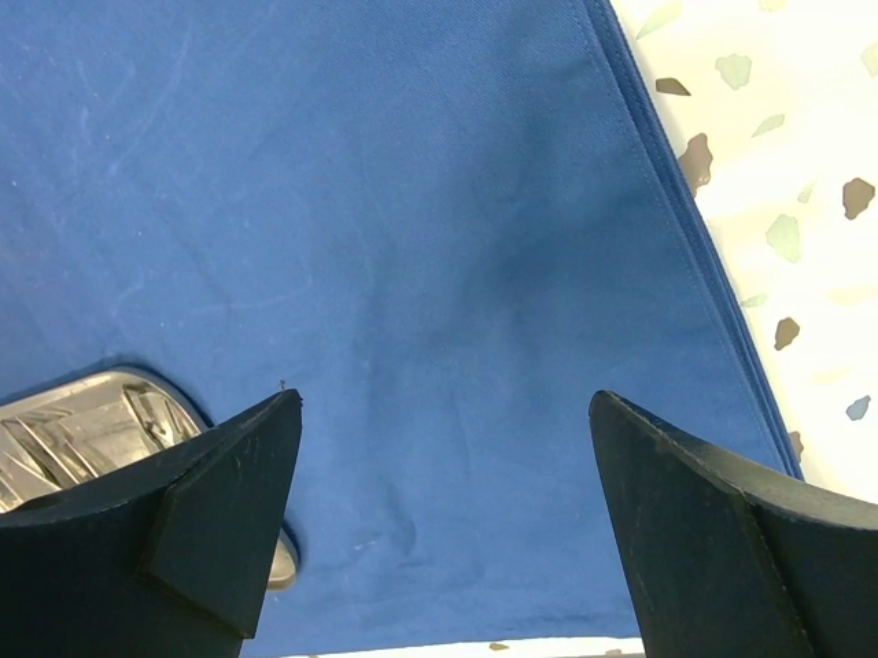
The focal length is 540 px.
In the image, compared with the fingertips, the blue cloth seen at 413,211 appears higher.
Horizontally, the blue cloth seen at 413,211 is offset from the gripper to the left.
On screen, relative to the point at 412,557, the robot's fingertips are higher.
